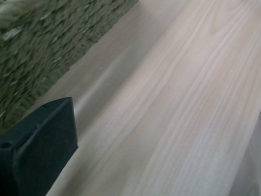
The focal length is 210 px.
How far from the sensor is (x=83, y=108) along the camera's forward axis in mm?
143

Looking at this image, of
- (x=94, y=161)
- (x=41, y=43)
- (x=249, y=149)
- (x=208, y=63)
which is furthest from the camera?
(x=249, y=149)

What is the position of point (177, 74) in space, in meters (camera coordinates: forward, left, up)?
(0.166, -0.038, 0.019)

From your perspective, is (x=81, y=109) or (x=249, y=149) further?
(x=249, y=149)

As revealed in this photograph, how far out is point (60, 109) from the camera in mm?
82

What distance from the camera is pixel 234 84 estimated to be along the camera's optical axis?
0.569 feet

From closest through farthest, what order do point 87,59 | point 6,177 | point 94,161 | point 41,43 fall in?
point 6,177 → point 41,43 → point 94,161 → point 87,59

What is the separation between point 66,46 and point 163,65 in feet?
0.246

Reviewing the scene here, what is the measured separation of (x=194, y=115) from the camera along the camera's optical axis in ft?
0.516

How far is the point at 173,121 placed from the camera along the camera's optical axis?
15.2cm

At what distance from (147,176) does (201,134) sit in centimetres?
5.0

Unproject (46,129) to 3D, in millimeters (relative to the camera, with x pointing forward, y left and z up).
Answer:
(74, 28, -10)

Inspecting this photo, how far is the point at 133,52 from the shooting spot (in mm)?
164

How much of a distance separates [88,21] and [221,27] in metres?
0.131

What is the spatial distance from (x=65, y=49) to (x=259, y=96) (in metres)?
0.161

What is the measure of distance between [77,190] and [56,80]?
0.227 ft

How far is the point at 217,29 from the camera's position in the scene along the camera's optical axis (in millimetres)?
190

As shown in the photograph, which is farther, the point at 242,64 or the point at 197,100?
the point at 242,64

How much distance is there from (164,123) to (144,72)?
42mm

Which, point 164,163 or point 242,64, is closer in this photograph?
point 164,163

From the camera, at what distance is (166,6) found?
18.6cm

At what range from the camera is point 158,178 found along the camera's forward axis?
13.7 centimetres

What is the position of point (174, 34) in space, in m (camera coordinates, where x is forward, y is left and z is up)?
(0.178, -0.038, 0.055)
